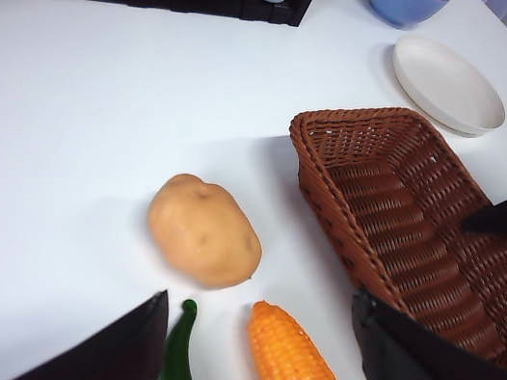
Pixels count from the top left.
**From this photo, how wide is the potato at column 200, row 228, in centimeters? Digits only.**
6.5

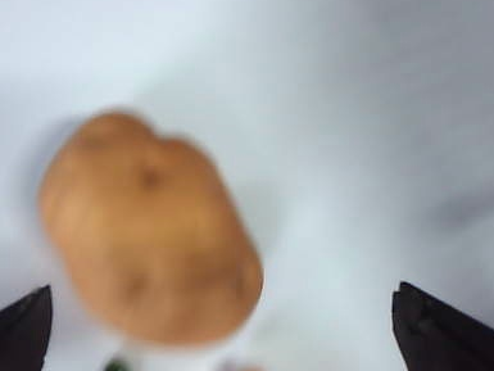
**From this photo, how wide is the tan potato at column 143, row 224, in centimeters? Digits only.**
6.3

